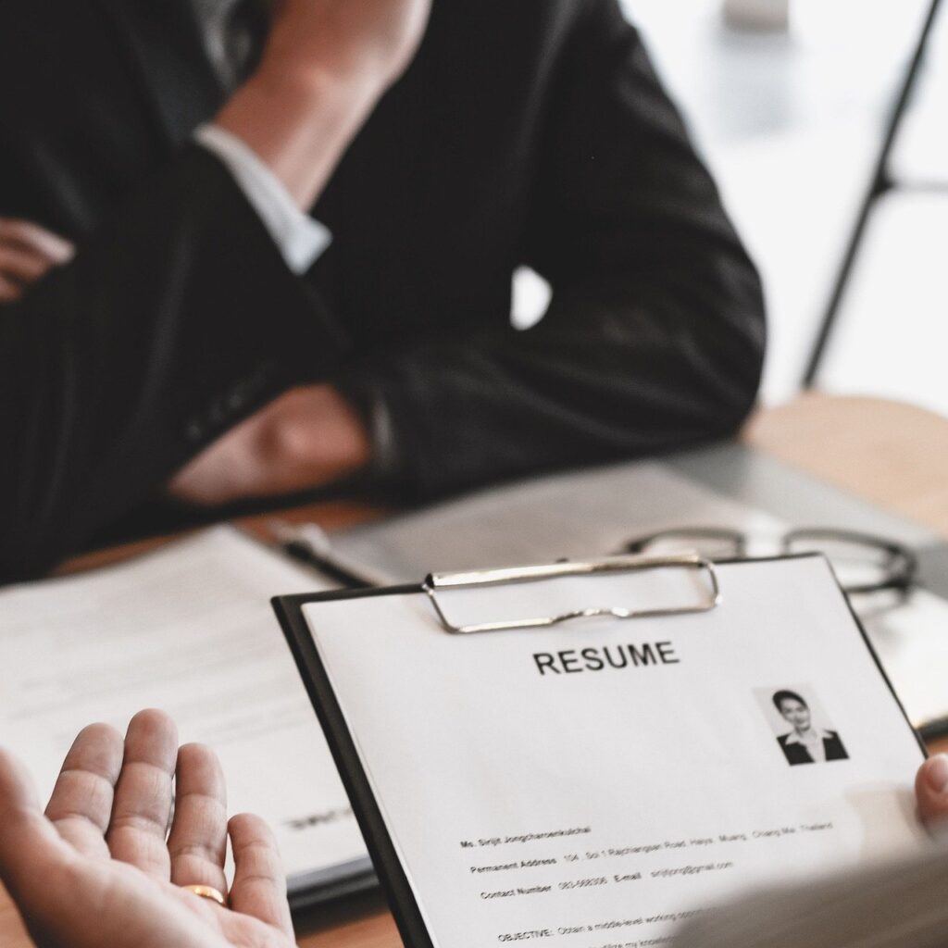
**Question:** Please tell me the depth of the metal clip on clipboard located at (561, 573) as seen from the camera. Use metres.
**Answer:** 0.626

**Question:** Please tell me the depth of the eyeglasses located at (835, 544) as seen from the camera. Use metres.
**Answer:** 0.934

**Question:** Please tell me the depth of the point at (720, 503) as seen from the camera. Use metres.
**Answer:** 0.980

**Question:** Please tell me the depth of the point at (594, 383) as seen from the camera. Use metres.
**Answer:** 1.052

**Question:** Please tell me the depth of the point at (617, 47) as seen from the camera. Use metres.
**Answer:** 1.216

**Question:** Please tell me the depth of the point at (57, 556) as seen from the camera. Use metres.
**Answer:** 0.913

